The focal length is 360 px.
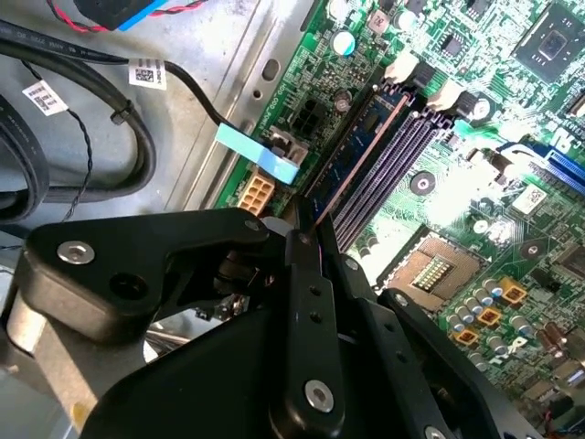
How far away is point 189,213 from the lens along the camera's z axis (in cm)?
9.9

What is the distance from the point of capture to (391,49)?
0.141 m

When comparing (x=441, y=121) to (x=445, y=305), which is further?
(x=445, y=305)

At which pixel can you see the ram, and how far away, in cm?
(361, 151), 13.2 cm

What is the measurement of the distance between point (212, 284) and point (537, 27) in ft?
0.504

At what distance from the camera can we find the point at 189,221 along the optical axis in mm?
95

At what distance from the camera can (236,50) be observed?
153 mm

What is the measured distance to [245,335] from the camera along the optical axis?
0.076 m

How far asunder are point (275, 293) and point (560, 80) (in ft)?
0.487

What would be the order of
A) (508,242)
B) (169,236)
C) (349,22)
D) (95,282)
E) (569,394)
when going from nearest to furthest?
(95,282) → (169,236) → (349,22) → (508,242) → (569,394)

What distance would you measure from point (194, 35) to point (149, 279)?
4.71 inches

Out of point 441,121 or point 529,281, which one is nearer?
point 441,121

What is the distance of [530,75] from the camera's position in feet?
0.481

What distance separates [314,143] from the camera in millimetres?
156

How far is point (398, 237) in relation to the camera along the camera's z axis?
0.604 feet

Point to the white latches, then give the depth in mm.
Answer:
[401,66], 129 mm

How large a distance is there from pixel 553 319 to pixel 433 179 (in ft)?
0.426

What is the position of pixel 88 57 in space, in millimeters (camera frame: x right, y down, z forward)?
(-76, -60, 134)

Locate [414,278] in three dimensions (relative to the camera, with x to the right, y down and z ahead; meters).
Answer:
(0.066, 0.032, 0.195)
